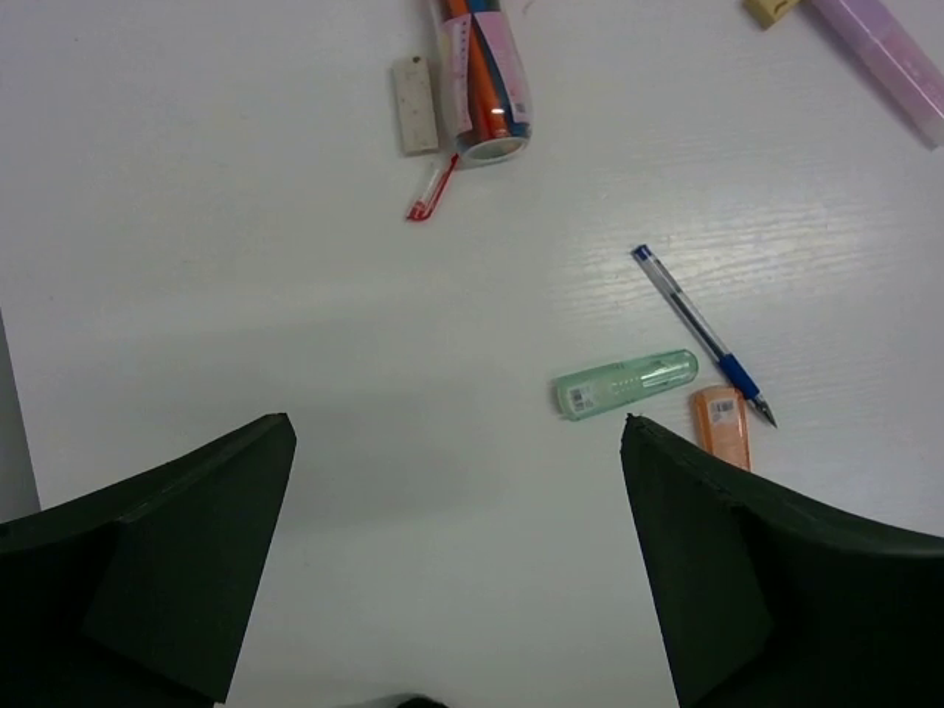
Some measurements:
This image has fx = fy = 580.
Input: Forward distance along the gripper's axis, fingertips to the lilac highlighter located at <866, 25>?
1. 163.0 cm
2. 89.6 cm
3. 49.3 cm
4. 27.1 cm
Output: 4. 27.1 cm
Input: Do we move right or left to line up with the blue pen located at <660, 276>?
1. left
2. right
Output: 2. right
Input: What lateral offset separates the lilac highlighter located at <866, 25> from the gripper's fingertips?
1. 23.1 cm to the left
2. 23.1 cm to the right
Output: 2. 23.1 cm to the right
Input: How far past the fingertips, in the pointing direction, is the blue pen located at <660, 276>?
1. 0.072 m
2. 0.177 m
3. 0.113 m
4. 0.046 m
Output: 2. 0.177 m
